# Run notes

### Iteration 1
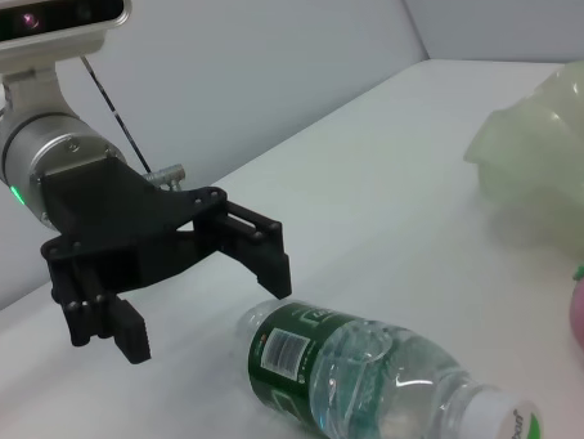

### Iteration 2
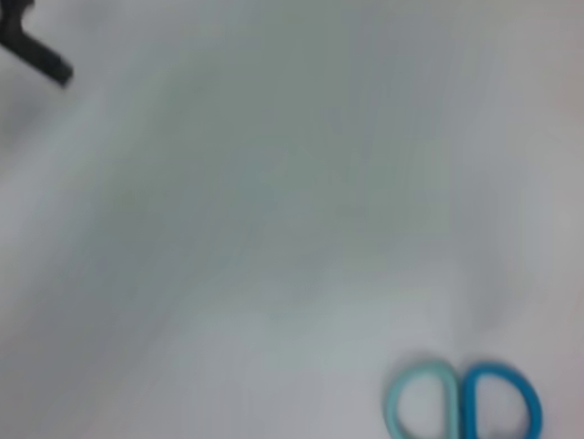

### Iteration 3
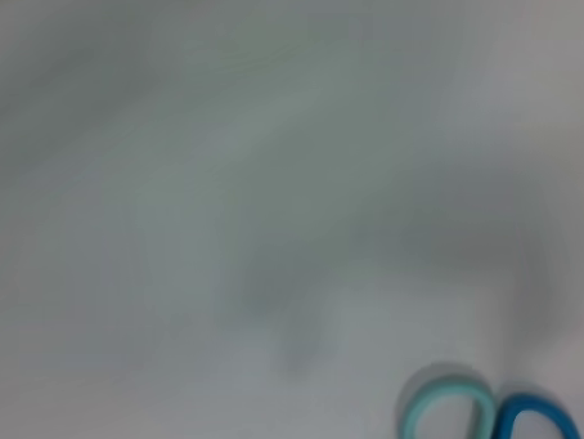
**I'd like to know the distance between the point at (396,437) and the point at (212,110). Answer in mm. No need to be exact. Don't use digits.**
One hundred seventeen millimetres.

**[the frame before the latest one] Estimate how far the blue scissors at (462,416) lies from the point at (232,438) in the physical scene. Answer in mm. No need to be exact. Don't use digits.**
Eighty-seven millimetres.

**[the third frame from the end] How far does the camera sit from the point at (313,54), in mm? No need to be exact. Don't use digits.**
Eight hundred ninety-three millimetres.

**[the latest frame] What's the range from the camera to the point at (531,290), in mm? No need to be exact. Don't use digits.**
Two hundred thirty-seven millimetres.

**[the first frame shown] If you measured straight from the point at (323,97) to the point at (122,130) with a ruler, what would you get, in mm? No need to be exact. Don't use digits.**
Two hundred thirty-six millimetres.

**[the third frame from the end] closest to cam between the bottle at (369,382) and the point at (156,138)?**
The bottle at (369,382).

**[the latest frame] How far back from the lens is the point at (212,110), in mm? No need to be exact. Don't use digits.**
Two hundred fifty-one millimetres.

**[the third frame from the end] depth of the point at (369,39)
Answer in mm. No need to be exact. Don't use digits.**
Nine hundred six millimetres.

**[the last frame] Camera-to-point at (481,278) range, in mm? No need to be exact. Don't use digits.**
Two hundred thirty-nine millimetres.

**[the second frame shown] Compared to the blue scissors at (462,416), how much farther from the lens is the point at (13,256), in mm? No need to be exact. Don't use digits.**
Sixty millimetres.

